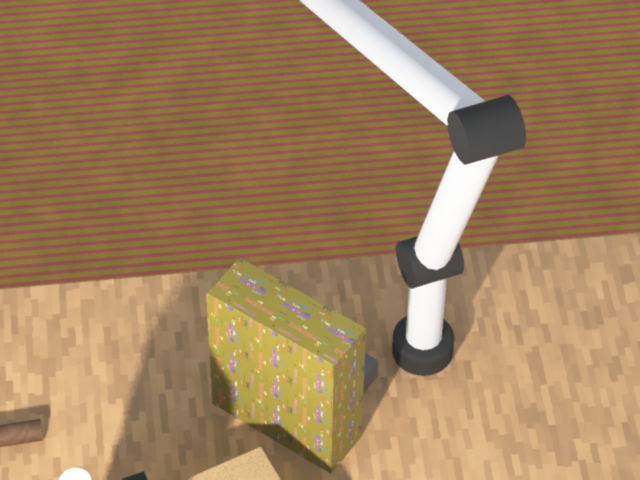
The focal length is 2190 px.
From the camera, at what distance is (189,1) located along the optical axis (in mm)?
4078

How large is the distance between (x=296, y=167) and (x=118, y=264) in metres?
0.37

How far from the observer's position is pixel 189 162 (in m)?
3.83

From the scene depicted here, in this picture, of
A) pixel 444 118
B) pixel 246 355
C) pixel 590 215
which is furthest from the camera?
pixel 590 215

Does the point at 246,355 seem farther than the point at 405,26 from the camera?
No

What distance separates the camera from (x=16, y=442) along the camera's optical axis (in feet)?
8.02

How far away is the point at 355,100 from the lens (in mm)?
3928

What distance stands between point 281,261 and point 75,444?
1.27 meters

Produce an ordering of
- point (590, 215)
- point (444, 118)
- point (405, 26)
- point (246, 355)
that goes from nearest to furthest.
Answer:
1. point (444, 118)
2. point (246, 355)
3. point (590, 215)
4. point (405, 26)

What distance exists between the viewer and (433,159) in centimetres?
384.4

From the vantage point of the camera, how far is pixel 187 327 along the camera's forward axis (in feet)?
8.40

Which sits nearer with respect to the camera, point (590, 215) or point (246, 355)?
point (246, 355)

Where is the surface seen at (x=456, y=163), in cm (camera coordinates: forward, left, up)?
(214.3, -13.4, 7.5)

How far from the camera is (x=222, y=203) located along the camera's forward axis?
3.78 meters

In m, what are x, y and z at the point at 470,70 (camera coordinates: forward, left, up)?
(3.976, -0.273, 0.308)

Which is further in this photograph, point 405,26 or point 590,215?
point 405,26

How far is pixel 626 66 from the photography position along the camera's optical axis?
3.98 metres

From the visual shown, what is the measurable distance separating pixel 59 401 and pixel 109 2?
1701mm

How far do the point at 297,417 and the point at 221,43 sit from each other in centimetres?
171.6

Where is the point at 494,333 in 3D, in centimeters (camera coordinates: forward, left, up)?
(256.0, -20.4, -10.9)

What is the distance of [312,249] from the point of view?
3.72 metres

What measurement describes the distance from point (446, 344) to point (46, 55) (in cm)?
168.0

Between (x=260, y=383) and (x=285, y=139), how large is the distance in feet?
4.97
